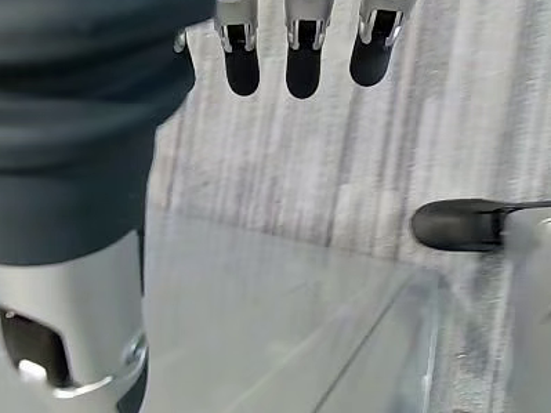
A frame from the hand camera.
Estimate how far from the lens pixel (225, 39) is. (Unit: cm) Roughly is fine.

16

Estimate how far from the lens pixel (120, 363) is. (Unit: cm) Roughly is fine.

8

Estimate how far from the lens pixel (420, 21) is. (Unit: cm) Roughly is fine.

61

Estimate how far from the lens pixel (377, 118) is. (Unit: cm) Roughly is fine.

63

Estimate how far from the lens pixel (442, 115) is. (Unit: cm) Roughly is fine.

60

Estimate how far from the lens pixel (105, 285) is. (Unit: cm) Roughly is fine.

7

